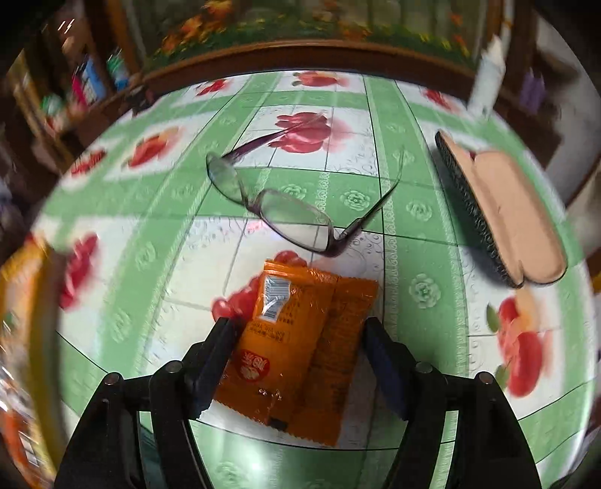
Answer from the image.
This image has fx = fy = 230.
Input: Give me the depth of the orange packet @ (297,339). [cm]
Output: 11
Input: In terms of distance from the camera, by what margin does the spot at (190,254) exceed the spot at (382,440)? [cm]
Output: 6
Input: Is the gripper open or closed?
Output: Open, with its fingers apart
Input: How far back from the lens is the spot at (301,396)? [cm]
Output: 10
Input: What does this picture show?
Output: A black gripper reaches towards an orange packet on a green and white tablecloth with a fruit pattern, with a pair of glasses and an open glasses case nearby.
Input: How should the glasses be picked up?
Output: Gently by the frame, without touching the lenses
